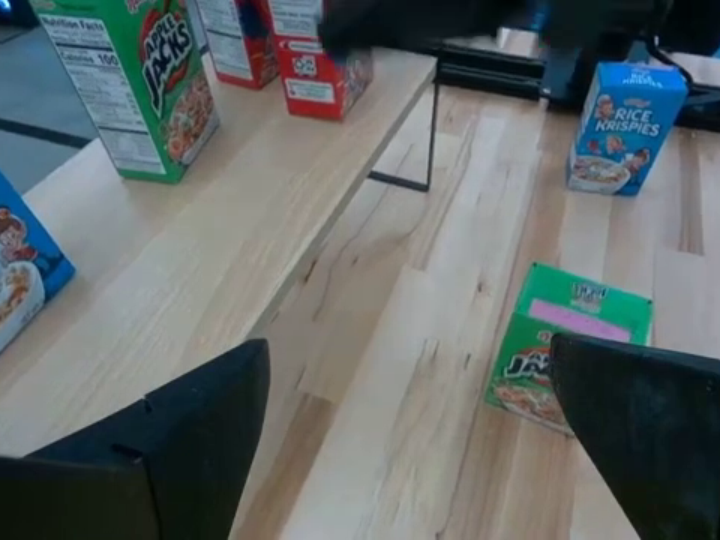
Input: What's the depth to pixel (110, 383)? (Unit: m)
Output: approximately 0.226 metres
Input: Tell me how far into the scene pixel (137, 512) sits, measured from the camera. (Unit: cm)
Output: approximately 5.7 centimetres
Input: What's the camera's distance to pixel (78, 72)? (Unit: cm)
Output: approximately 27.0 centimetres
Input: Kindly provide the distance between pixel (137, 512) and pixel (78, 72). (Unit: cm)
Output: approximately 28.5 centimetres
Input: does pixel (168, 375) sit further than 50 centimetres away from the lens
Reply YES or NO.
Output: NO
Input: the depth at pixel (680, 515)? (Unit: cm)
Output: approximately 6.9 centimetres
